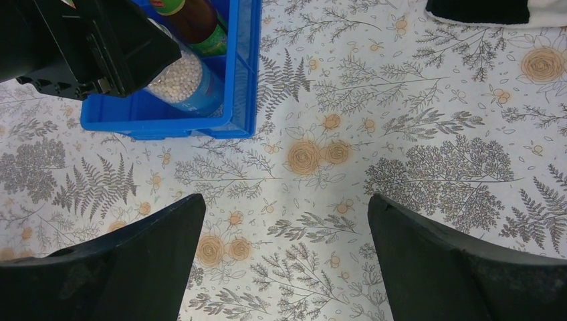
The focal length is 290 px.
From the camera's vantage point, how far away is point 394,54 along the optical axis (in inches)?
13.79

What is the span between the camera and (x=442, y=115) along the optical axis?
0.33m

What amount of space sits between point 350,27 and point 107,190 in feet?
1.35

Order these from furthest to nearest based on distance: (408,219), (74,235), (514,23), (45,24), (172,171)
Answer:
(74,235) → (172,171) → (514,23) → (45,24) → (408,219)

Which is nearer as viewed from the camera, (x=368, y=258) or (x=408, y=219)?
(x=408, y=219)

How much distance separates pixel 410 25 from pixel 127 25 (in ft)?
1.02

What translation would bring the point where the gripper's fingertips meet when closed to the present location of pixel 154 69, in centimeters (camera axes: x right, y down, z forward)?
(-10.4, -9.2, 7.7)

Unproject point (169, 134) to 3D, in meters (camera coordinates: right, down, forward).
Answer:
(-0.155, -0.040, 0.383)

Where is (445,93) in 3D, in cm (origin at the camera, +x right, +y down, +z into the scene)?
(18.3, -8.1, 33.0)

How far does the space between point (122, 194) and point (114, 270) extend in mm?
396

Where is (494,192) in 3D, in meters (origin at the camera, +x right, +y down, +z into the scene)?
(0.222, 0.031, 0.305)

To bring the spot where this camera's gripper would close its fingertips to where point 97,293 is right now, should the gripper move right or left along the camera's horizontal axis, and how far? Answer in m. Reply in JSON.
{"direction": "left", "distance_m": 0.044}

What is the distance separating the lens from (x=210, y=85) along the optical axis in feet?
1.01

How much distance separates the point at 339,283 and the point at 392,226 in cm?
24.6

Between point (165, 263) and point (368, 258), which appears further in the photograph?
point (368, 258)

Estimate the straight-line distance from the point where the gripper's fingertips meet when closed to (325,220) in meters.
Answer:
0.21

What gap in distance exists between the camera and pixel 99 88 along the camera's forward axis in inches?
7.33

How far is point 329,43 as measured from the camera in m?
0.37

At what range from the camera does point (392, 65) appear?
0.35m

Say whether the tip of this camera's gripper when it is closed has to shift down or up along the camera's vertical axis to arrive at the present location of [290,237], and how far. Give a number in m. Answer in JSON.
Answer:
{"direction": "down", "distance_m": 0.072}

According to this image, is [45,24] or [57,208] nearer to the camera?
[45,24]

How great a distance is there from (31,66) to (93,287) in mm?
167

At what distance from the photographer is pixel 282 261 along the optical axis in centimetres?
35.1

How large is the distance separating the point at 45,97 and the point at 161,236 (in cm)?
54.3

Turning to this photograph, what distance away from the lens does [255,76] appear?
38.2 centimetres

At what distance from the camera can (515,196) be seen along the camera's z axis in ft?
0.98

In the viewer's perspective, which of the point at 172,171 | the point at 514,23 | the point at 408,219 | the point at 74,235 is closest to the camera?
the point at 408,219
